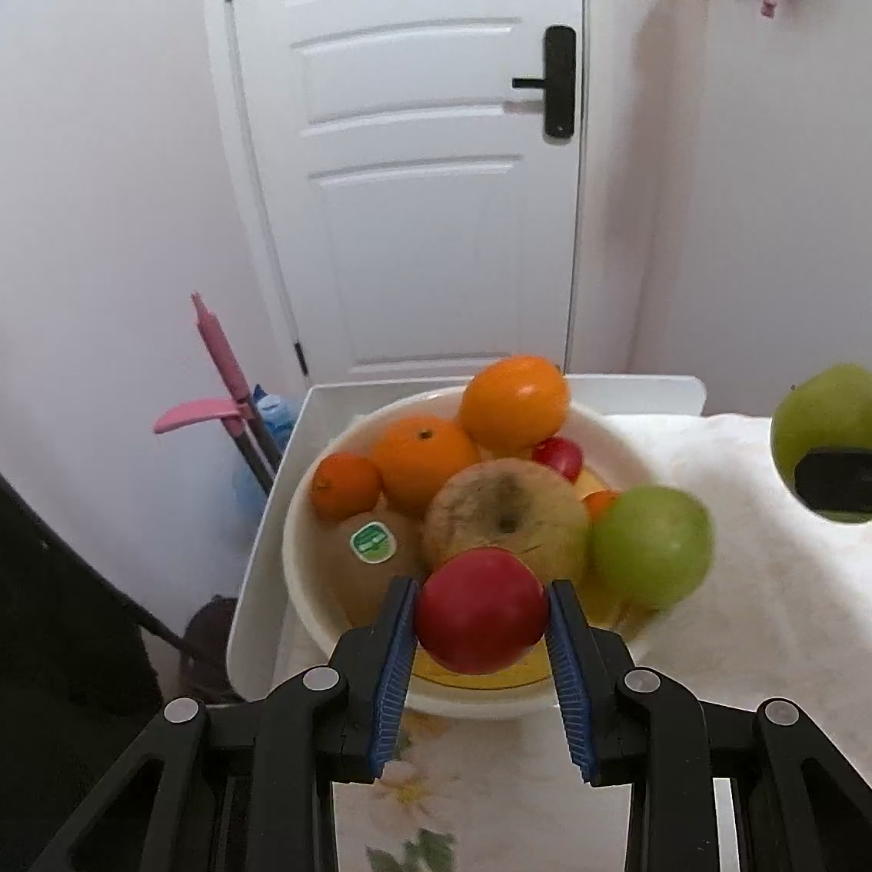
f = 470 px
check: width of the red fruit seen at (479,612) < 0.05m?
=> yes
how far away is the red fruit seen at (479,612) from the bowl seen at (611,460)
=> ~0.184m
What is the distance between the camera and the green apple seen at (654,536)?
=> ~0.167m
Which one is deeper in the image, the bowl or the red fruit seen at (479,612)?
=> the bowl
